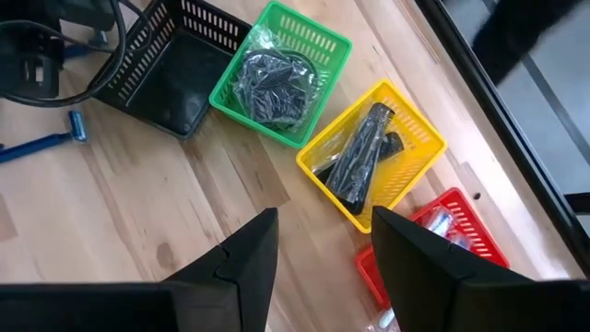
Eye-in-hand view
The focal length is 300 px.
- In the approach direction, what's the distance between the fingertips and the red basket at <452, 199> in mm? Number only.
= 220
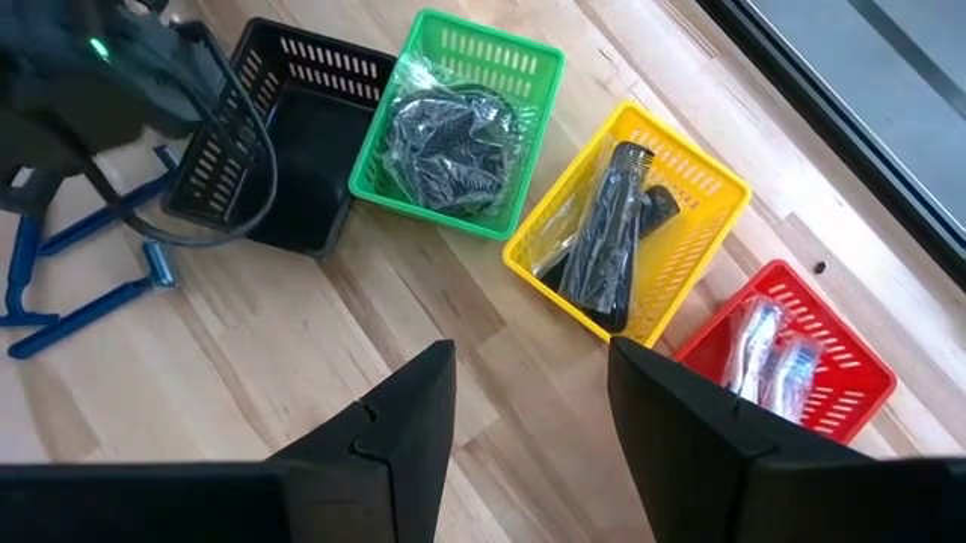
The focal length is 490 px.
- In the approach direction, what's the distance between the fingertips and the yellow basket at <675, 251> in mm? Number only.
= 261
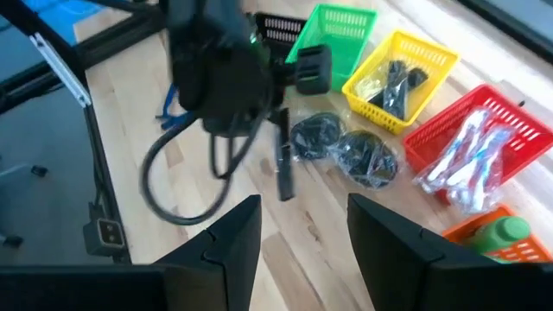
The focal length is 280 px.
- In the approach direction, what's the distance between the fingertips and the yellow basket at <425, 55> in mm? Number only.
= 382
